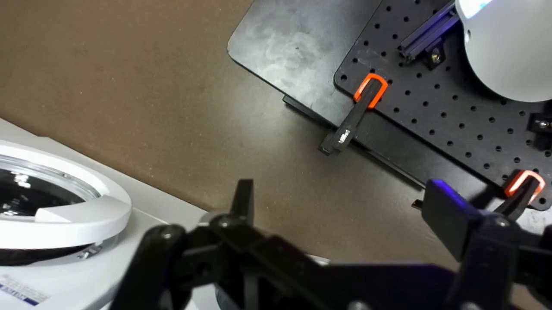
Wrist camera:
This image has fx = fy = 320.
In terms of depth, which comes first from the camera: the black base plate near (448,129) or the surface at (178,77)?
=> The black base plate near (448,129)
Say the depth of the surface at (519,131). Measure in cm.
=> 38.3cm
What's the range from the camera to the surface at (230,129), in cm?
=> 117.1cm
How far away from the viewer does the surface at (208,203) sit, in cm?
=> 117.6cm
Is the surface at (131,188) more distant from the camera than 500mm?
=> Yes
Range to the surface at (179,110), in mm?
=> 1182mm
